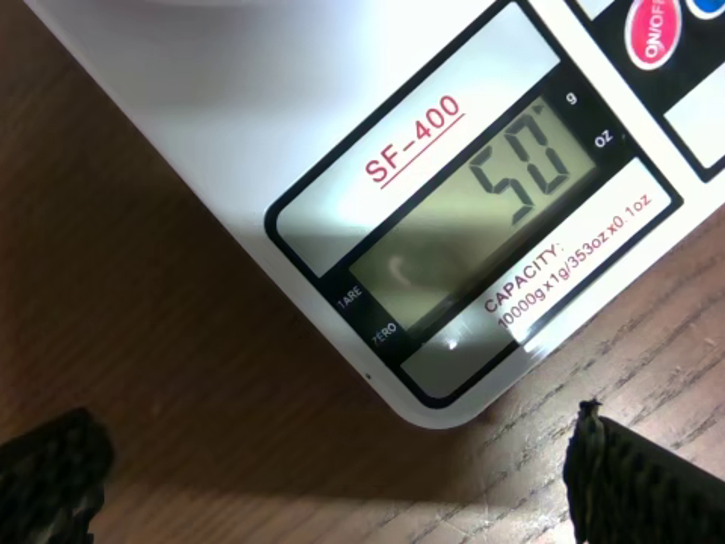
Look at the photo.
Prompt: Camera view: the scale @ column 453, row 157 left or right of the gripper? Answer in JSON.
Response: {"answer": "right"}

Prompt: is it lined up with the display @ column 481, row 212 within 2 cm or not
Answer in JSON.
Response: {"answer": false}

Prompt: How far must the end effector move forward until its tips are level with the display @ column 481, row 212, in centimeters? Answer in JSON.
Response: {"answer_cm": 2.4}

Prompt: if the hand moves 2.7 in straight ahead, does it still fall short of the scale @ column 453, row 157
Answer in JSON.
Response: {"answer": false}

